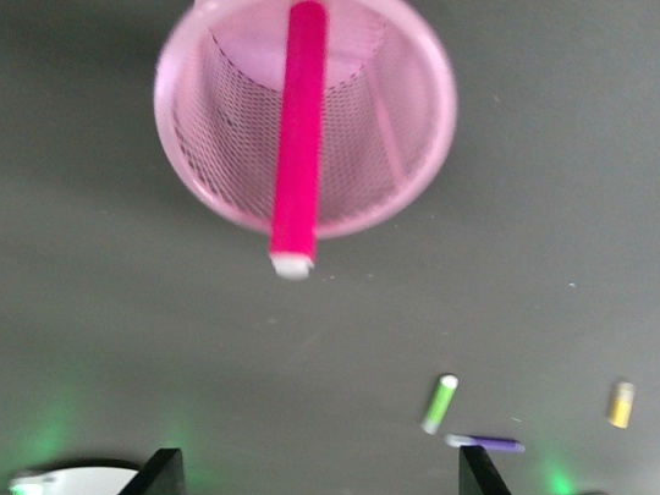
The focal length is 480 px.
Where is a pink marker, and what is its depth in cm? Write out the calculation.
Position in the image: (297, 133)
Edge pixels: (279, 138), (322, 141)
Apparent size = √((322 − 279)² + (141 − 138)²) = 43 px
Real size ≈ 1.4 cm
Distance from the camera = focal length × real size ÷ apparent size = 480 × 1.4 ÷ 43 = 15.6 cm
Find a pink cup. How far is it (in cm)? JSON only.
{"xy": [203, 133], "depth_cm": 16.9}
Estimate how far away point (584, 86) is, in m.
0.251
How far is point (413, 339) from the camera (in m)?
0.430
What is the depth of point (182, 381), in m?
0.442
